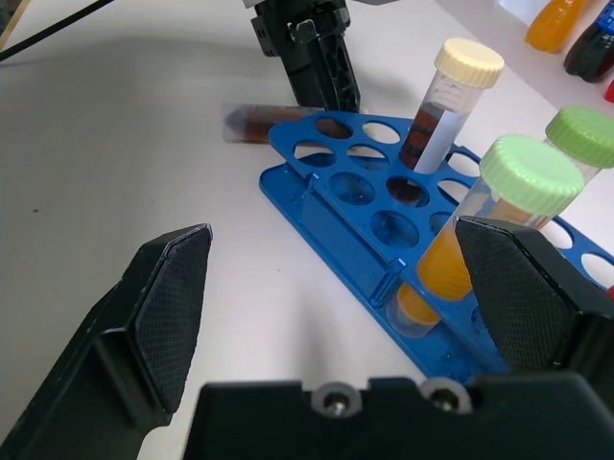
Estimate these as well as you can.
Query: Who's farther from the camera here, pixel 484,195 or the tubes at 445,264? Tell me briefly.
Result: That's the tubes at 445,264.
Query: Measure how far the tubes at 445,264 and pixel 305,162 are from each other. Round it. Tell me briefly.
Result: Around 11 centimeters.
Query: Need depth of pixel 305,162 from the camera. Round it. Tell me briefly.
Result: About 24 centimeters.
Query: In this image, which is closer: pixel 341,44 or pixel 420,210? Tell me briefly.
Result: Pixel 420,210 sits closer.
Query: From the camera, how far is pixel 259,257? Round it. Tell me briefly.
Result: I'd say 23 centimeters.
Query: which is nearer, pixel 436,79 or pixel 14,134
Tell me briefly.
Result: Pixel 436,79 is in front.
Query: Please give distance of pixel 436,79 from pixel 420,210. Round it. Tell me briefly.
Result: Estimated: 7 centimeters.
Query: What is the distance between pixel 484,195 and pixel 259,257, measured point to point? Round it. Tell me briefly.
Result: Straight line: 13 centimeters.
